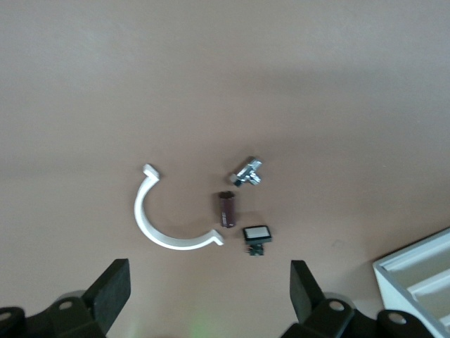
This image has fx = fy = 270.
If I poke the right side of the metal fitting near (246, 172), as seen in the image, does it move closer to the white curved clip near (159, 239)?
Yes
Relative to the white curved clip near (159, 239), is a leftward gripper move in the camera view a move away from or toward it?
Toward
